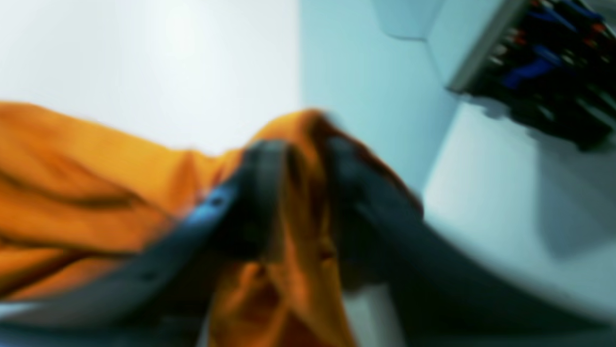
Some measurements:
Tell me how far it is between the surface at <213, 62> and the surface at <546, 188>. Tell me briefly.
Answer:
Around 35.8 cm.
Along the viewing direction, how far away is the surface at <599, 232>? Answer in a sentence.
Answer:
Its depth is about 26.1 cm.
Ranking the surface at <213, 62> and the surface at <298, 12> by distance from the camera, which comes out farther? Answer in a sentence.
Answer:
It would be the surface at <298, 12>.
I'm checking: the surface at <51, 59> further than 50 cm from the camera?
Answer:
no
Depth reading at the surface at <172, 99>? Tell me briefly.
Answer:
28.9 cm or so.
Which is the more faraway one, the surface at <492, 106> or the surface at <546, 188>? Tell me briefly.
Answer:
Looks like the surface at <492, 106>.
